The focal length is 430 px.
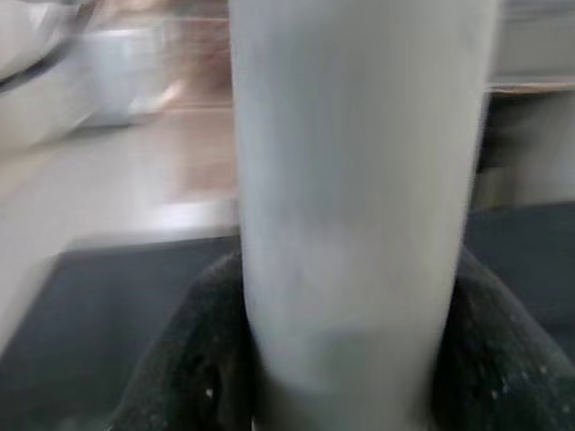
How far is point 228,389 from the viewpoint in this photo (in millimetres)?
62

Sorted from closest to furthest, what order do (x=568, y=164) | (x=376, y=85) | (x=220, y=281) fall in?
1. (x=376, y=85)
2. (x=220, y=281)
3. (x=568, y=164)

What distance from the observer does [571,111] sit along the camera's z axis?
2.741 feet

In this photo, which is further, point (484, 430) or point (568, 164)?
point (568, 164)

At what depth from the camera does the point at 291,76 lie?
0.171 ft

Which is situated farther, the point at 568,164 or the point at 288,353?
the point at 568,164

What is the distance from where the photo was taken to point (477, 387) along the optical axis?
6.0 centimetres

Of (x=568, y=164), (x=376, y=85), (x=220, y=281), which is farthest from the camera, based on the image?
(x=568, y=164)

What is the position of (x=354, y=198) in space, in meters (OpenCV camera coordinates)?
(0.008, -0.002, 0.053)

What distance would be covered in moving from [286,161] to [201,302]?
0.03m

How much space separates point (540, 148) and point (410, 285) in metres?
0.97

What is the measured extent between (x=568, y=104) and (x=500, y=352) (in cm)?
97.3

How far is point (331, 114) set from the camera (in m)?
0.05

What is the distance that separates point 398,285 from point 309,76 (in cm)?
2.9

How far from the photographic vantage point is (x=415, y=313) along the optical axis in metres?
0.06

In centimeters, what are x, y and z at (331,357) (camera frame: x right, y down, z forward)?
(0.6, 2.0, 6.0)

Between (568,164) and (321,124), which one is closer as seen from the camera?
(321,124)

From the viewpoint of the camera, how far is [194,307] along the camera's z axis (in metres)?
0.07

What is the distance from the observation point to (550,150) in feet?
2.84

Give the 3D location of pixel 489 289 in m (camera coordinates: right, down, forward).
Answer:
(0.032, 0.012, 0.066)

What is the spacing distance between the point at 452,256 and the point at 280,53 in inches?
1.44

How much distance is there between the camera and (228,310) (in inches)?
2.62
